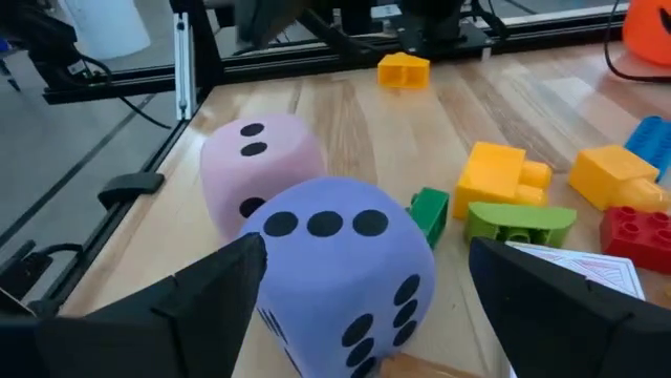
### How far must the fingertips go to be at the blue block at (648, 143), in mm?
316mm

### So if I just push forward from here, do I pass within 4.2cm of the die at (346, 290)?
yes

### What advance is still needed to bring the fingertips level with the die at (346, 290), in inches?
0.6in

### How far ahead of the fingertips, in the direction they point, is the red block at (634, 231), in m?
0.091m

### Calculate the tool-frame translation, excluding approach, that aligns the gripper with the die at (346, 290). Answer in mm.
6mm left, 28mm down

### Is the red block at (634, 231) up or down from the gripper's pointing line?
down

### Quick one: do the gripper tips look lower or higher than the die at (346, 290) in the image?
higher

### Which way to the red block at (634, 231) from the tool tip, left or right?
right

